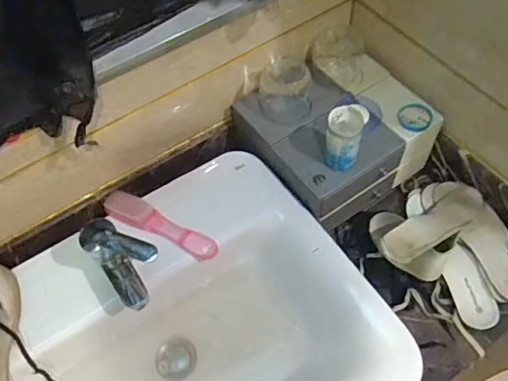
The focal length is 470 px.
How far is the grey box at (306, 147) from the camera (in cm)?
80.2
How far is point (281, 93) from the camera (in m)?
0.700
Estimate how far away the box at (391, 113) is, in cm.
81.3
